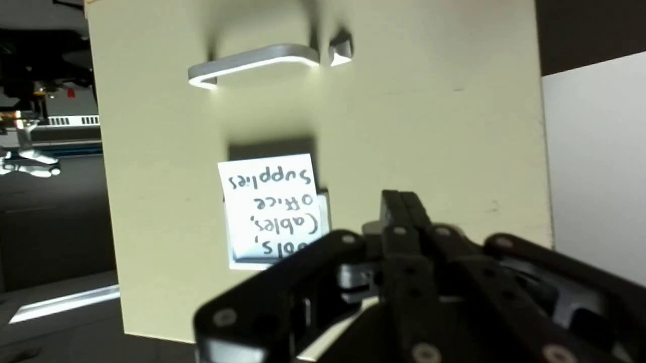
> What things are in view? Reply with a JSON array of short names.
["pale yellow front panel", "silver handle", "small metal knob or lock", "white paper label with handwriting", "black gripper"]
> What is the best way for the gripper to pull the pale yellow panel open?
Grip the middle of the silver handle and pull gently.
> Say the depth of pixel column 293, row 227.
36.5 centimeters
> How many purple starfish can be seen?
There are no purple starfish in view.
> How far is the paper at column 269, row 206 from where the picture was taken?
37.4 centimeters
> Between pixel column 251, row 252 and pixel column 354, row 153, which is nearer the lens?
Pixel column 354, row 153
